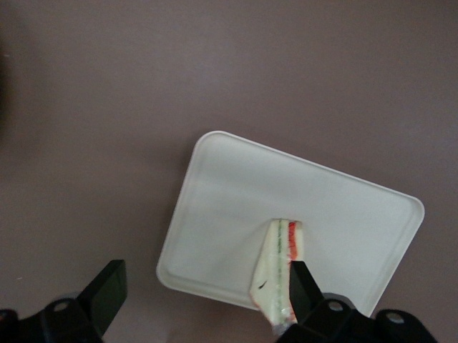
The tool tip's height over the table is 10.0 inches.
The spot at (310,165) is 0.0 inches above the table.
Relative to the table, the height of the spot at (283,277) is 1.8 inches.
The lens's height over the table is 15.7 inches.
